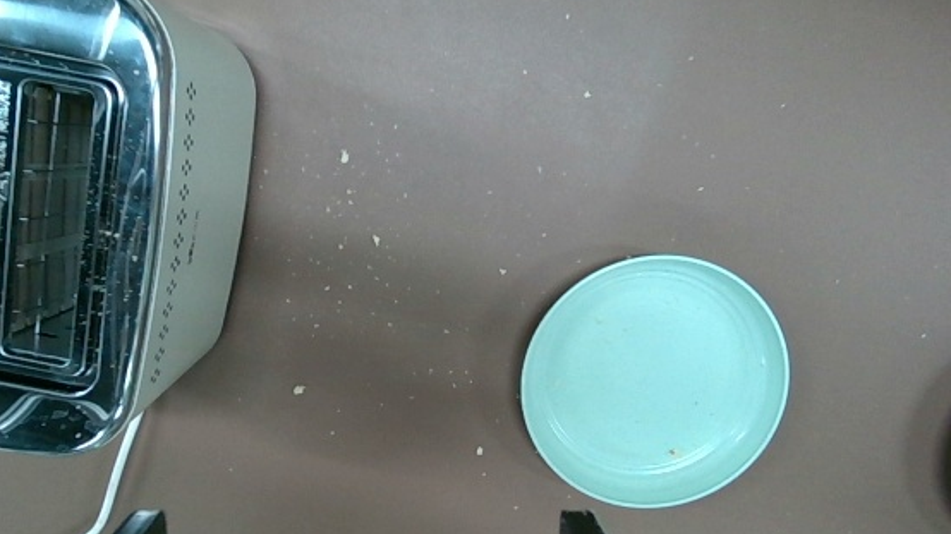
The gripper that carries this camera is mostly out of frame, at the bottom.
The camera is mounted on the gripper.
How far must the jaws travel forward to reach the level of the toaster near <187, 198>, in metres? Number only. 0.203
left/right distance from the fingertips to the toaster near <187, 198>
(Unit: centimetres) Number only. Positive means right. -10.9
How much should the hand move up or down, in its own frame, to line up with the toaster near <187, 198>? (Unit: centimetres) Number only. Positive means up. +8.5
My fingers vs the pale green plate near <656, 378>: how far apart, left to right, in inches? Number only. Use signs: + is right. +8.0
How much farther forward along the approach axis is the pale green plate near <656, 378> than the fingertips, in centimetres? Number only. 34.7
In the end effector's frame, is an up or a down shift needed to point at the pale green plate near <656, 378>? down
